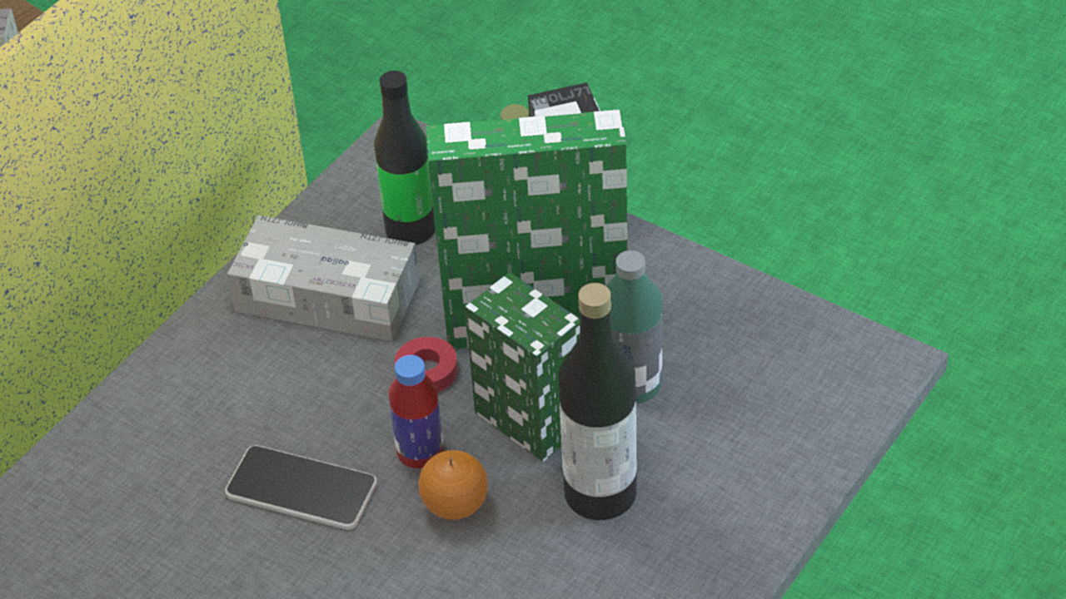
Is it the case that the bottle located at <598, 415> lies farther from the camera than point <66, 407>? Answer yes or no. No.
depth from camera for the box located at <527, 206>
Use a full sentence. In camera coordinates, the box located at <527, 206> has a depth of 2.23 metres.
Checking: how far is point <994, 317> from my camera right now? Use a full sentence. The scene depth at point <994, 317> is 3.28 metres.
camera to point <705, 309> distance pls
Use a full sentence. The estimated depth of point <705, 309> from the camera is 2.41 metres.
Give the depth of point <475, 279> relative to the camera. Use a full sentence. In this image, the depth of point <475, 279> is roughly 2.30 metres.
